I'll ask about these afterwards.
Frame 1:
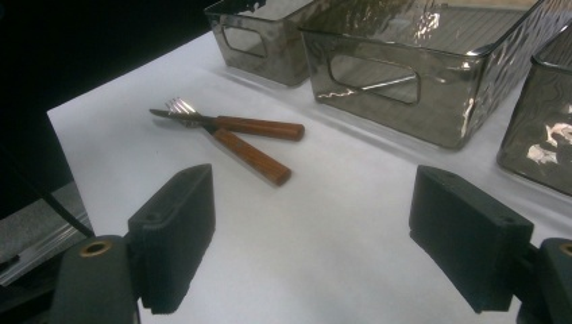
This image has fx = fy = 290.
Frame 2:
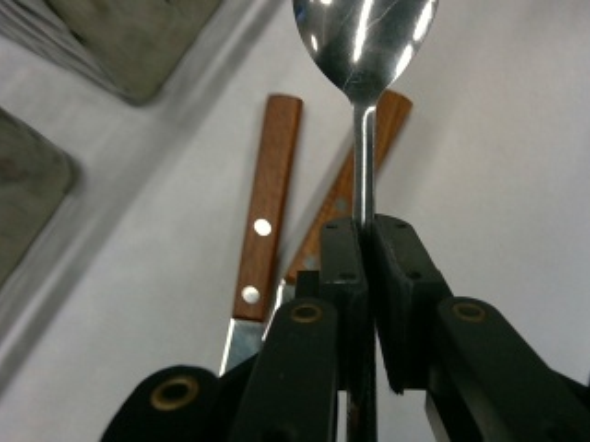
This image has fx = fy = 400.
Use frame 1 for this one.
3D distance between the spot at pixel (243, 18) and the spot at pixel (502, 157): 274 mm
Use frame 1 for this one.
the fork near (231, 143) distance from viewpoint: 270 mm
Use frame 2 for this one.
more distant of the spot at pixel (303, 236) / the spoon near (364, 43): the spot at pixel (303, 236)
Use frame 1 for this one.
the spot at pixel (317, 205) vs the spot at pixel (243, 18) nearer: the spot at pixel (317, 205)
